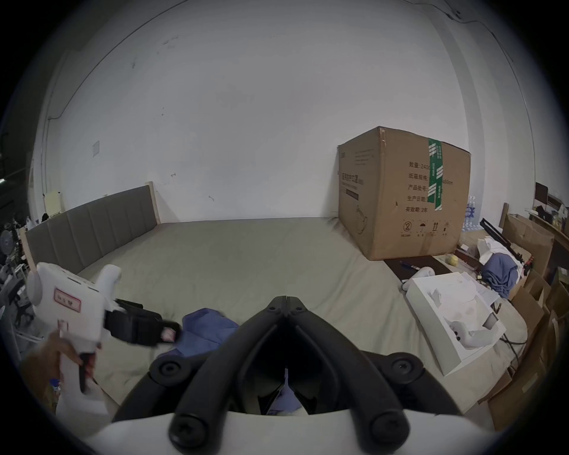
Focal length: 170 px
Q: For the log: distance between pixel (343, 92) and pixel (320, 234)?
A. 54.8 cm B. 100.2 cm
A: B. 100.2 cm
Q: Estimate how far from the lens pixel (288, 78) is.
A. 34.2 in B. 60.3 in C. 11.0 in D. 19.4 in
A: A. 34.2 in
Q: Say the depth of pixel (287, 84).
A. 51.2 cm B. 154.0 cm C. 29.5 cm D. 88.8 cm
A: D. 88.8 cm
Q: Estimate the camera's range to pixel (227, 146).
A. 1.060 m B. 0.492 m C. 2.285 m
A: A. 1.060 m
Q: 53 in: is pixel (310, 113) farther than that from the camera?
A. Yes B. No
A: B. No
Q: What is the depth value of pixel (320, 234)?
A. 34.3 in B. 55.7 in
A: A. 34.3 in
